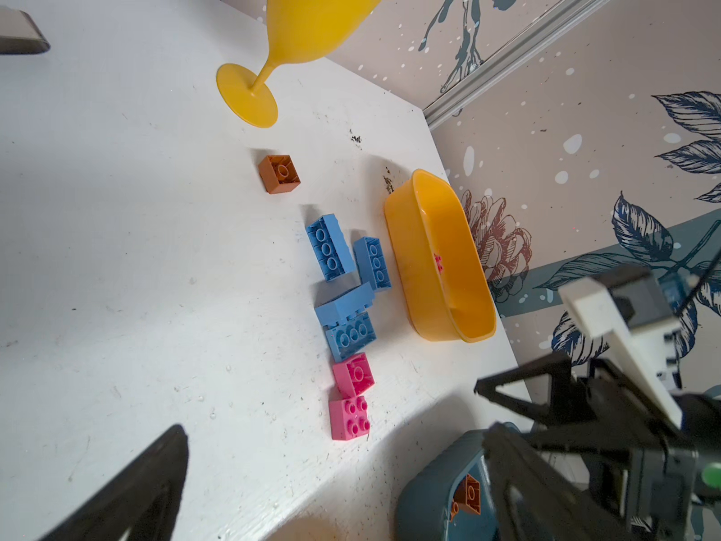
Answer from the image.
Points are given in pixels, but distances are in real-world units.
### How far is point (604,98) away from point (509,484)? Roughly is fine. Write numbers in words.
seventy-five centimetres

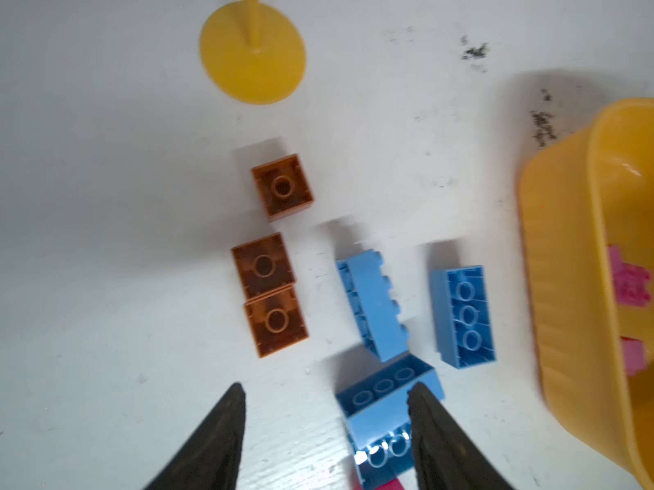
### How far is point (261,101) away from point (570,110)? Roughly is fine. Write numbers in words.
twenty-eight centimetres

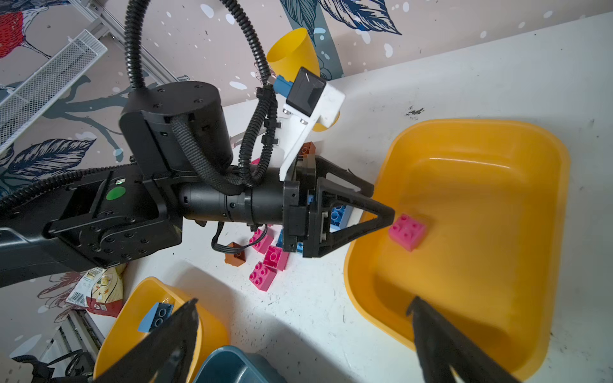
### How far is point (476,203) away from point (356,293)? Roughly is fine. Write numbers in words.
eighteen centimetres

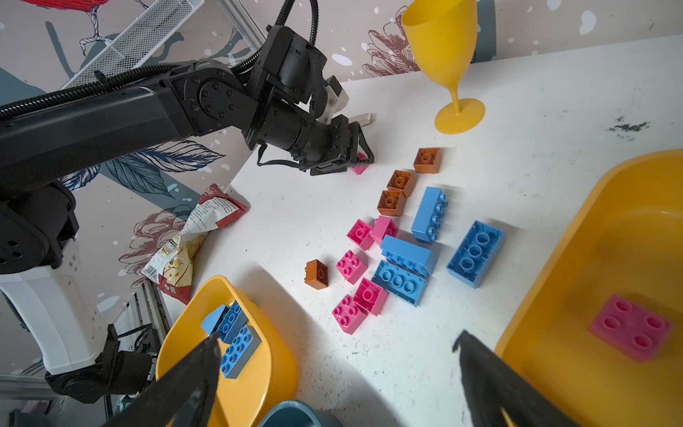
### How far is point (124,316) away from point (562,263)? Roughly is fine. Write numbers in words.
ninety-three centimetres

